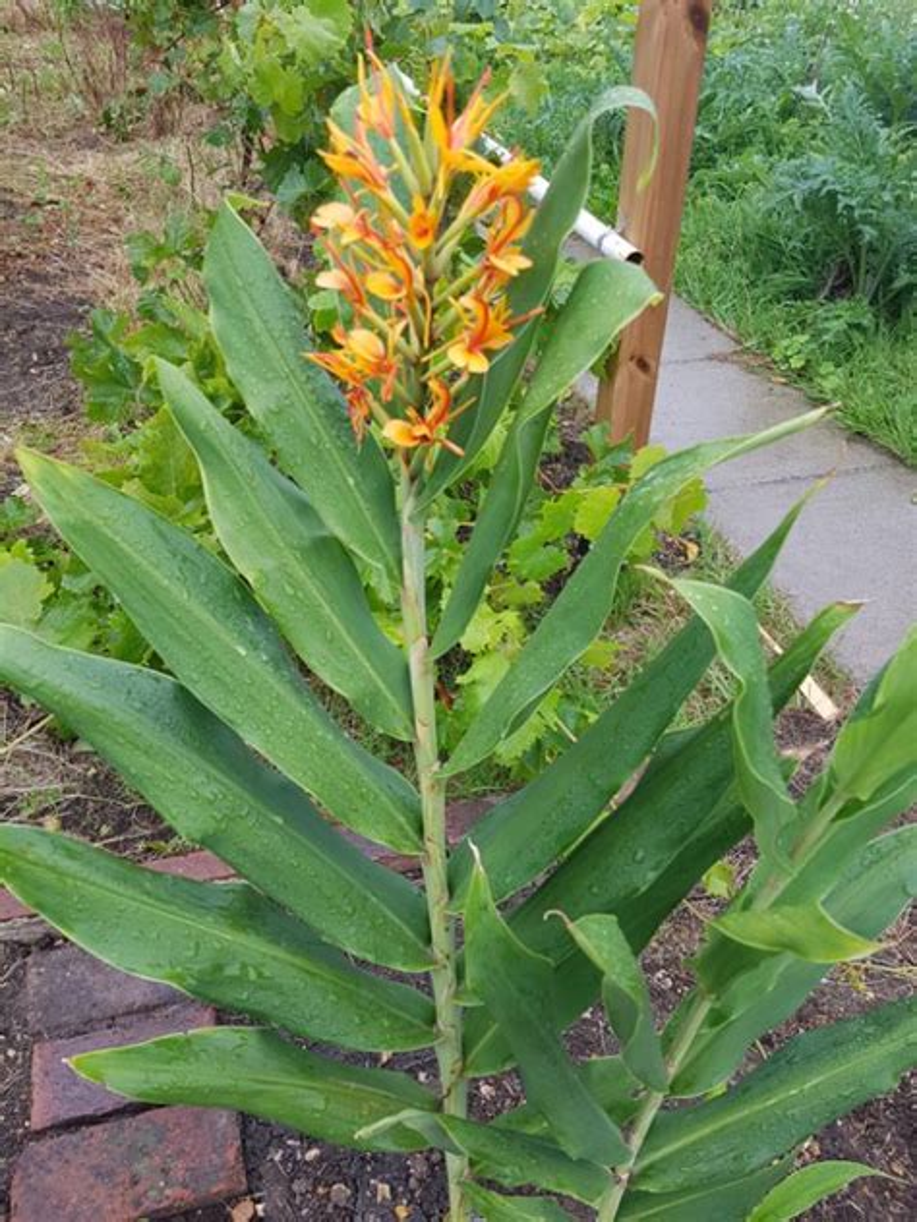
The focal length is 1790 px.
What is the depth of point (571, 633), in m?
1.15
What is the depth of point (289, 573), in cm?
122.4
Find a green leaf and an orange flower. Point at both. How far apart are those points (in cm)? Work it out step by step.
Green leaf: pixel (645, 851), depth ≈ 121.3 cm
Orange flower: pixel (420, 252), depth ≈ 103.5 cm
Offset across the image ≈ 39.8 cm
Depth offset = 121.3 − 103.5 = 17.8 cm
Distance = √(offset across the image² + depth offset²) = √(39.8² + 17.8²) = 43.6 cm
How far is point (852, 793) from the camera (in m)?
1.04
